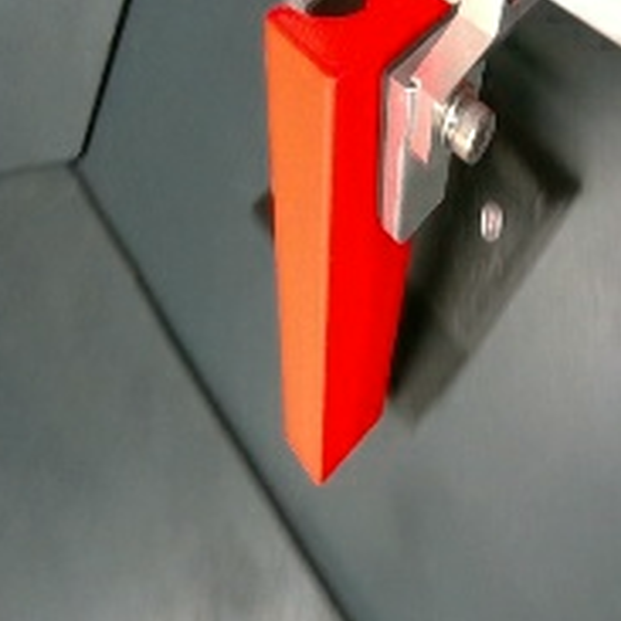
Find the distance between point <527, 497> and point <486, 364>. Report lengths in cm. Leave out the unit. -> 5.1
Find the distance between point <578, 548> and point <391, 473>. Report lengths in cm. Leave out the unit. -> 9.7
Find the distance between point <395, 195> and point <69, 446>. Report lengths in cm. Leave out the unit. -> 30.9
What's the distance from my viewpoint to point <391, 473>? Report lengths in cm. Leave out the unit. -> 29.5
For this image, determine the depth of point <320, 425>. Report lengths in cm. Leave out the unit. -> 18.8
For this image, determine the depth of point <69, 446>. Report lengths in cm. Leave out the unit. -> 36.2
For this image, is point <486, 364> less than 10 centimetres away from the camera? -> no
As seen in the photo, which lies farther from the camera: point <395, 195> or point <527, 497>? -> point <527, 497>
